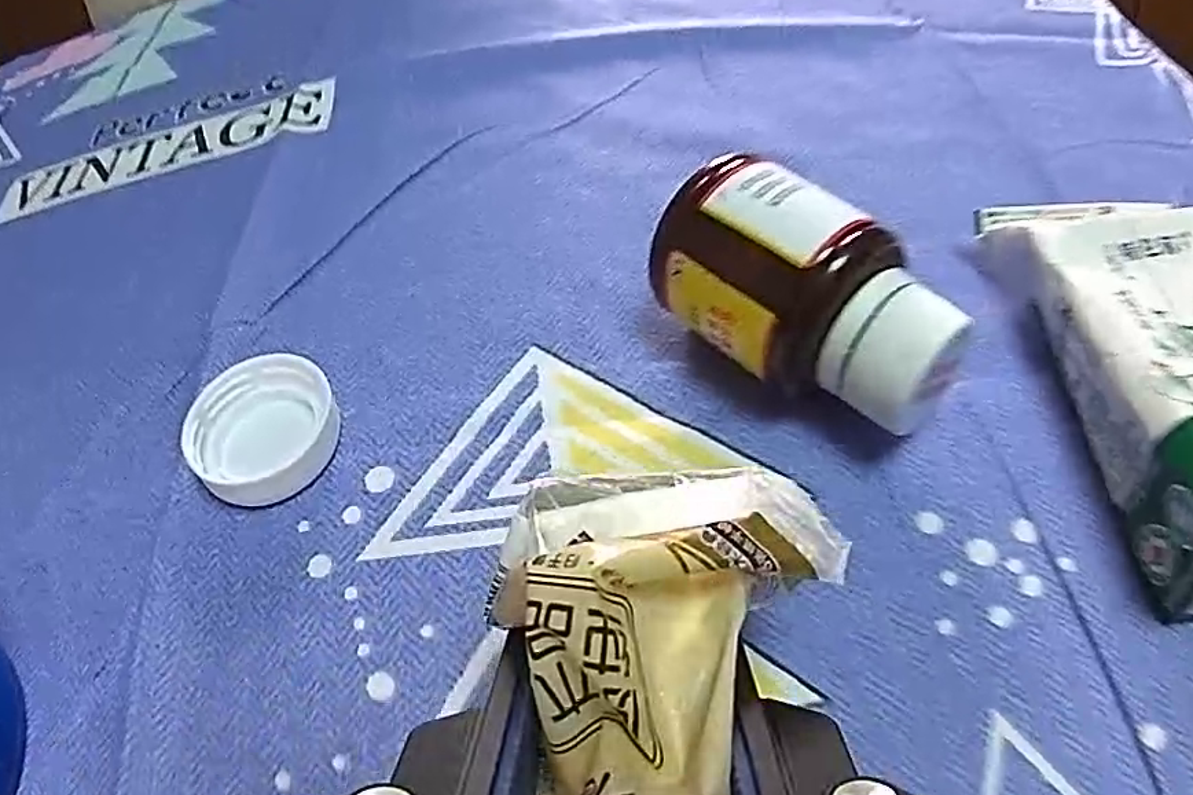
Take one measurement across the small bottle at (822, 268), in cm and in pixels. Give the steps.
Real size ≈ 4.2 cm
Edges: (760, 379), (856, 209)
Apparent size = √((856 − 760)² + (379 − 209)²) = 195 px
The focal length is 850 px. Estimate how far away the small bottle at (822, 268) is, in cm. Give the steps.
Distance = focal length × real size / apparent size = 850 × 4.2 / 195 = 18.3 cm
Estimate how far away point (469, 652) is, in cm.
16.3
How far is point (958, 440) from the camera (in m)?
0.186
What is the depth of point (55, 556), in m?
0.182
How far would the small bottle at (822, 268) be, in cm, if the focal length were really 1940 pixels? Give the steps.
Distance = focal length × real size / apparent size = 1940 × 4.2 / 195 = 41.8 cm
